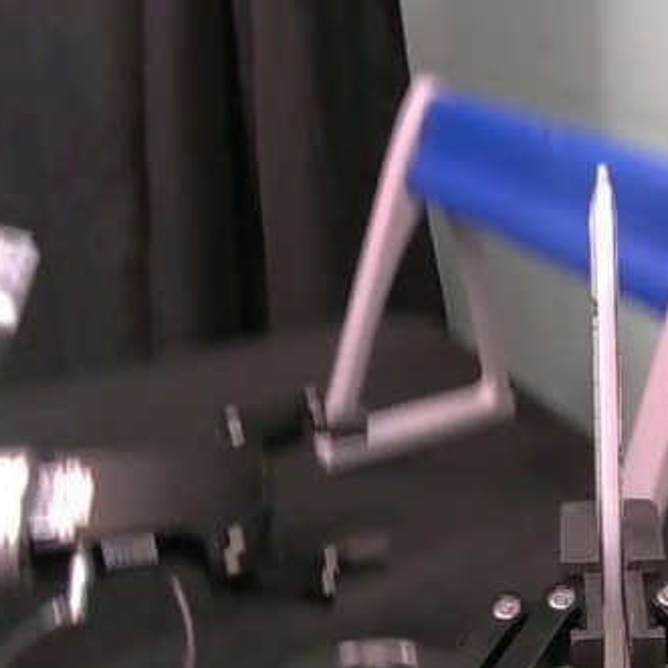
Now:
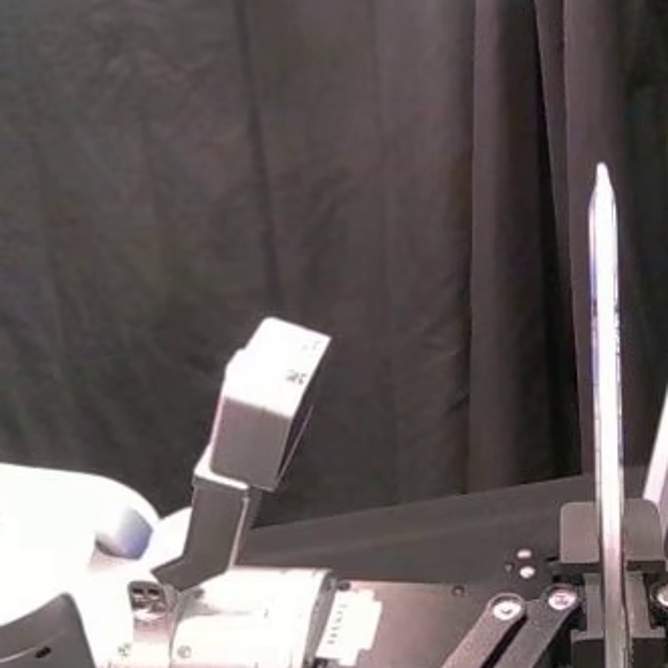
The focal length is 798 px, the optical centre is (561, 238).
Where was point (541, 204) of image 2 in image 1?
[226, 59]
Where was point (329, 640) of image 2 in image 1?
[44, 515]
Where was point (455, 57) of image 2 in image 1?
out of view
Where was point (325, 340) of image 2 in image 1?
[34, 247]
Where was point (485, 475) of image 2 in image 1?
[168, 336]
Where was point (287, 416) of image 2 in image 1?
[6, 326]
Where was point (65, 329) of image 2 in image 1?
out of view
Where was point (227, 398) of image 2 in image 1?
out of view
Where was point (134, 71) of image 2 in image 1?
out of view
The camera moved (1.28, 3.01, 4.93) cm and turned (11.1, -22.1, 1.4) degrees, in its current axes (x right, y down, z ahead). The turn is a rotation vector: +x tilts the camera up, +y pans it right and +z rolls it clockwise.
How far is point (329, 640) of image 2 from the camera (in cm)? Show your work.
Match in image 1: (44, 515)
Lens distortion: too large to triangulate
Depth ~ 31.5 cm
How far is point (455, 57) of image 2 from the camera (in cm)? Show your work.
Match in image 1: out of view, so can't triangulate
Depth ~ 109.7 cm
